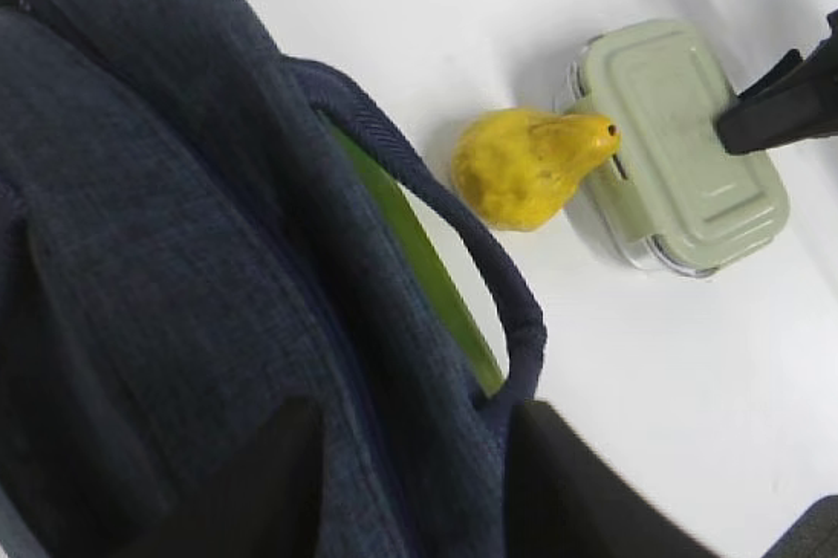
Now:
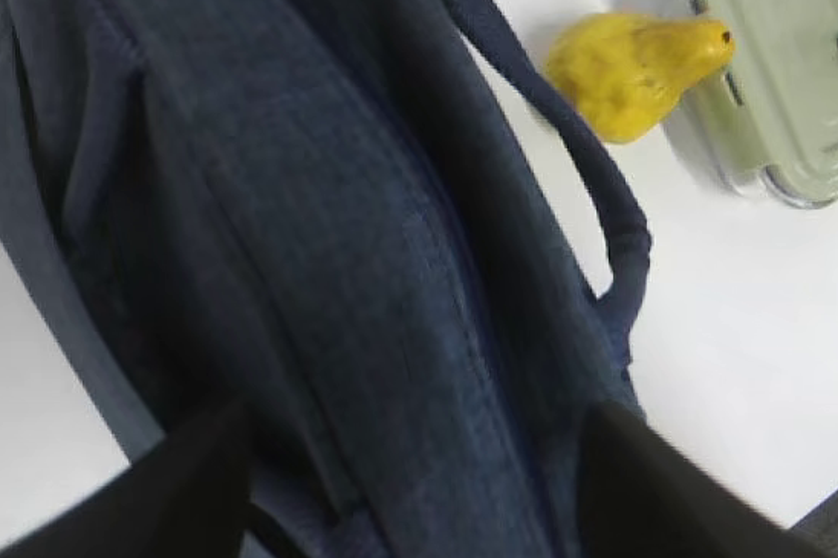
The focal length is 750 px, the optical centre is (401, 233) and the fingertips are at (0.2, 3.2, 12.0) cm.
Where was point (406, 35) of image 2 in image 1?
[291, 162]
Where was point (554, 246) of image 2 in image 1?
[438, 356]
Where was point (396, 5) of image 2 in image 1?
[281, 134]
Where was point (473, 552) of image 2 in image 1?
out of view
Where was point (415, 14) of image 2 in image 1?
[299, 142]
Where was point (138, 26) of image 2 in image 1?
[21, 177]
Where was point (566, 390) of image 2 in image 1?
[458, 499]
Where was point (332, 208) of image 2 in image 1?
[218, 338]
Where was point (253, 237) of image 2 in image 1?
[135, 377]
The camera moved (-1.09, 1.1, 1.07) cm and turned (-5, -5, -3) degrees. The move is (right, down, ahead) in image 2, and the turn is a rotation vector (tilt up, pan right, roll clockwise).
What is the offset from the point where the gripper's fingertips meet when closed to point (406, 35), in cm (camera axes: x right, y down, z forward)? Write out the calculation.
In image 1: (291, 162)
Lens distortion: small
With the camera's turn undone = (291, 162) rotated by (5, 5, 3) degrees = (362, 92)
Disparity in y = 92 - 35 = 57 px
Pixels from centre = 92 - 233 = -141 px
Depth = (focal length · move down - pixels from centre · move ahead) / disparity = (750 · 1.1 - (-141) · 1.07) / 57 = (825 - (-150.87)) / 57 = 975.87 / 57 = 17.1 cm
Right of the camera = (x - centre x) · depth / focal length = (406 - 401) · 17.1 / 750 = 0.1 cm
Down from the camera = (y - centre y) · depth / focal length = (35 - 233) · 17.1 / 750 = -4.5 cm
Offset = (right, down, depth) - fingertips = (0.1, -4.5, 17.1) - (0.2, 3.2, 12.0) = (-0.1, -7.7, 5.1) cm
Between the fingers? no
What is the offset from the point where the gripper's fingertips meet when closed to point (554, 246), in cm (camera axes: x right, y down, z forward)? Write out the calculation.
In image 1: (438, 356)
Lens distortion: small
With the camera's turn undone = (438, 356) rotated by (5, 5, 3) degrees = (499, 294)
Disparity in x = 499 - 554 = -55 px
Pixels from centre = 499 - 401 = 98 px
Depth = (focal length · move right - pixels from centre · move ahead) / disparity = (750 · (-1.09) - 98 · 1.07) / (-55) = (-817.5 - 104.86) / (-55) = -922.36 / (-55) = 16.8 cm
Right of the camera = (x - centre x) · depth / focal length = (554 - 401) · 16.8 / 750 = 3.4 cm
Down from the camera = (y - centre y) · depth / focal length = (246 - 233) · 16.8 / 750 = 0.3 cm
Offset = (right, down, depth) - fingertips = (3.4, 0.3, 16.8) - (0.2, 3.2, 12.0) = (3.2, -2.9, 4.8) cm
Between the fingers? no
